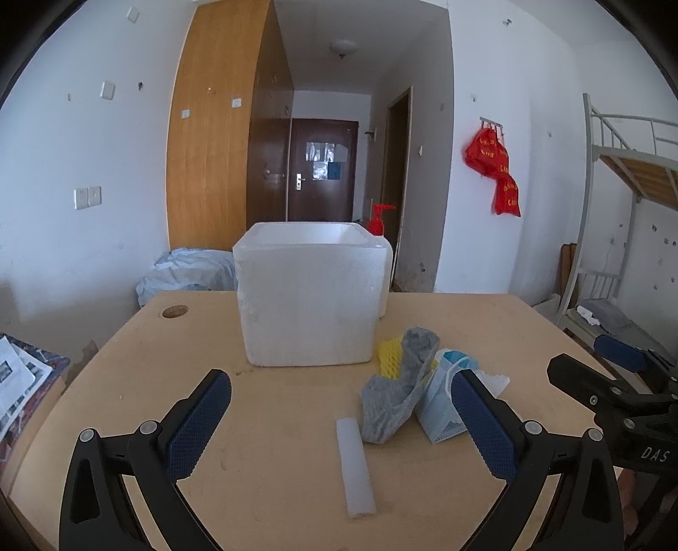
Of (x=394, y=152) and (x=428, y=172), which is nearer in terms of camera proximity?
(x=428, y=172)

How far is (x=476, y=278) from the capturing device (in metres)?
1.730

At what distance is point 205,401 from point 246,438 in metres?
0.182

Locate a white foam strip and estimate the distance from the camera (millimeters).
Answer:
(355, 466), 199 millimeters

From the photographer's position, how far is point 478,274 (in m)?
1.717

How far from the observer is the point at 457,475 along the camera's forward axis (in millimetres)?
185

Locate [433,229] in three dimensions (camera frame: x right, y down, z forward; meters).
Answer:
(0.652, -0.463, 1.715)

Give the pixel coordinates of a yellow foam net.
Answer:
(390, 354)

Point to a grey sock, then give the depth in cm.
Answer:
(396, 394), 25.0 cm

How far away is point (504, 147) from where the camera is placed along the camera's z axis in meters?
1.296

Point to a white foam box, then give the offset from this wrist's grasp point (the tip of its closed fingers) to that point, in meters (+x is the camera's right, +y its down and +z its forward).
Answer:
(307, 297), offset (-0.037, -0.032, 0.163)

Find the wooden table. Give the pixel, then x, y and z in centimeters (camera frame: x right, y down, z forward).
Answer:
[276, 445], at (-6.3, 14.7, 21.9)

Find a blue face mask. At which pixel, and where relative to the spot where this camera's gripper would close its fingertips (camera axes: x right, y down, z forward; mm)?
[441, 416], offset (99, 83, 92)

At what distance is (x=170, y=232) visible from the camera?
147.5 centimetres

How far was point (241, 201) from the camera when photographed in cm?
147.3

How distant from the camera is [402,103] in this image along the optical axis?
209.8 cm

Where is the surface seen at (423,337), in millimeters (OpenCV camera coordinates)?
(100, 52, 302)

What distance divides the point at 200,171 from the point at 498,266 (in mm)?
2189

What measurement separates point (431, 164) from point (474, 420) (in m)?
1.981

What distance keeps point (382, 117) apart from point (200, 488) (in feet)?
11.823

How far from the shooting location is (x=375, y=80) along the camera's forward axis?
8.466 ft

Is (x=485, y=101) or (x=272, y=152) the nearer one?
(x=485, y=101)
